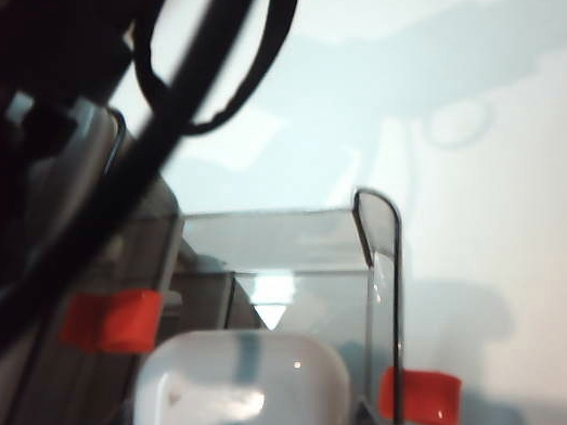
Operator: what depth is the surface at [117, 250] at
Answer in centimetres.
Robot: 15.1 cm from the camera.
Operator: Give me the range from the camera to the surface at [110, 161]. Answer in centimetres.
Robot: 13.5 cm from the camera.
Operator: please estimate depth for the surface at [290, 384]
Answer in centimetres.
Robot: About 8.4 cm from the camera.
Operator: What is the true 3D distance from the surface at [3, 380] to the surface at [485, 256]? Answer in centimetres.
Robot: Roughly 21.4 cm.
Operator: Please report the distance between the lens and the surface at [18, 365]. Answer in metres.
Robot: It's roughly 0.111 m from the lens.
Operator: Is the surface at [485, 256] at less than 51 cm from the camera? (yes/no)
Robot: Yes
